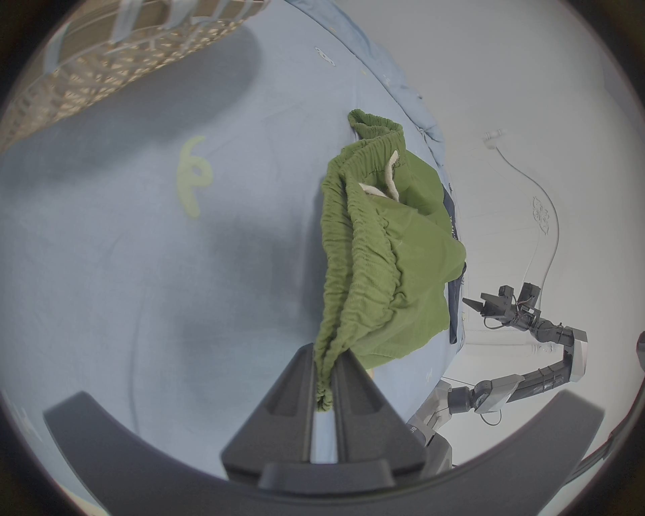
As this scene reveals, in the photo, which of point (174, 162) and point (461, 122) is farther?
point (461, 122)

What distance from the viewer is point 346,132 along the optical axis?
0.189 metres

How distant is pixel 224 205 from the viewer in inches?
3.60

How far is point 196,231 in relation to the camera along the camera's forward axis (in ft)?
0.261

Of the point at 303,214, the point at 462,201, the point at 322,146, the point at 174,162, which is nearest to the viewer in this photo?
the point at 174,162

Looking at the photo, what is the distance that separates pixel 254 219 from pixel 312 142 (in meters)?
0.100

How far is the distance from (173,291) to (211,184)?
0.205 ft

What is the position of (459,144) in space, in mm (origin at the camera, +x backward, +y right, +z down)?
(-968, 1035, -870)

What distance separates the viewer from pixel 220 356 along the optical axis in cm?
7.9

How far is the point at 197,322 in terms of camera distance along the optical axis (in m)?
0.075

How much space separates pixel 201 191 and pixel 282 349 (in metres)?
0.109

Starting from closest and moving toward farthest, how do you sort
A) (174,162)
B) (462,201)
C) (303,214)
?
(174,162)
(303,214)
(462,201)

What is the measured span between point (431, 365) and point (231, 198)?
49.0cm

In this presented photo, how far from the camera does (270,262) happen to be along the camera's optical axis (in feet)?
0.356

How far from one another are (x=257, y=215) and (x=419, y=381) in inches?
15.98

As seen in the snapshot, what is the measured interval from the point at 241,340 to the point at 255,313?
0.018 m

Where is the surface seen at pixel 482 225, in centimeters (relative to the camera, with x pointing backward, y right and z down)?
(-79.1, 93.6, -19.0)

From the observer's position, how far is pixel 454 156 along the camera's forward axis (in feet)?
3.258

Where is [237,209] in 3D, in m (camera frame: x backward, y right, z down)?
(-0.096, -0.052, -0.029)

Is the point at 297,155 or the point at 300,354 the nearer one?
the point at 300,354

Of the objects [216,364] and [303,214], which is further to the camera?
[303,214]

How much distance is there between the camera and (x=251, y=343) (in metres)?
0.093

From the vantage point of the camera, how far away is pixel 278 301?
4.29 inches
